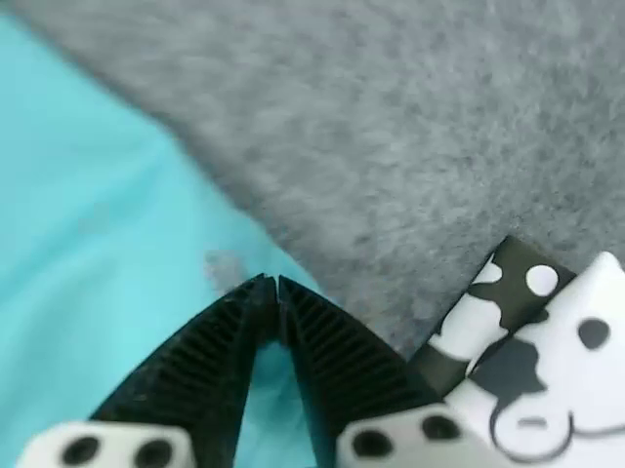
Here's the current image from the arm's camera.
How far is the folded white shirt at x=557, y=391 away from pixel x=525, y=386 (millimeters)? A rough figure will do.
9 mm.
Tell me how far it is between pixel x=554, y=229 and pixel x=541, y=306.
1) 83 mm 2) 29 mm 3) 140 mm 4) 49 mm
2
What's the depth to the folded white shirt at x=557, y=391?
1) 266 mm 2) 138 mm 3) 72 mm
2
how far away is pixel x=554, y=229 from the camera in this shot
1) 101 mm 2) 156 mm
2
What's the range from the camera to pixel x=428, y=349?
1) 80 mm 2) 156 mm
2
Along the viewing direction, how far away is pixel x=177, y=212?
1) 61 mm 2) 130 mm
2
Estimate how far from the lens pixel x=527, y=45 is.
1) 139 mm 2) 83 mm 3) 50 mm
1
